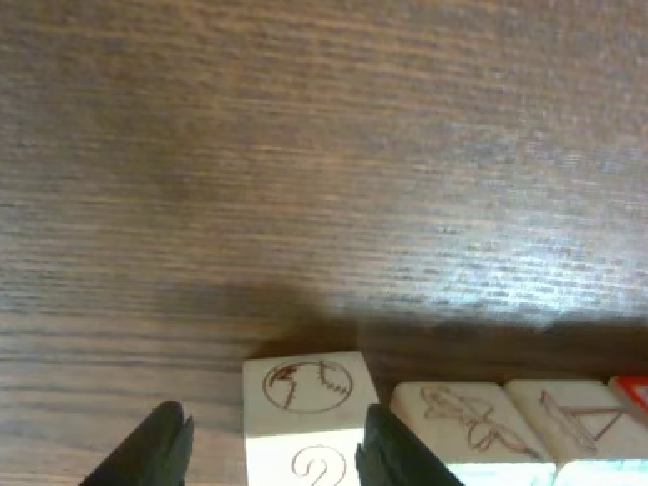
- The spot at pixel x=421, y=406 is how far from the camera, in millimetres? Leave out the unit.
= 139
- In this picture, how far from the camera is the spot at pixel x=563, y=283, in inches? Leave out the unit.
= 5.8
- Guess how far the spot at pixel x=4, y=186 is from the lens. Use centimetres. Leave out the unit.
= 11.5
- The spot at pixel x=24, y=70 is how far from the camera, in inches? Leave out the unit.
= 4.2
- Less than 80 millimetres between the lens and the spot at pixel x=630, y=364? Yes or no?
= No.
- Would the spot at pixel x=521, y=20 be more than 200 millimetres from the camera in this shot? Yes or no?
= No.
